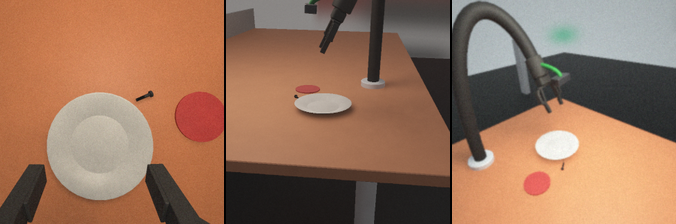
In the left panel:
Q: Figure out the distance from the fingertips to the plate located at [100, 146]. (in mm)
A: 175 mm.
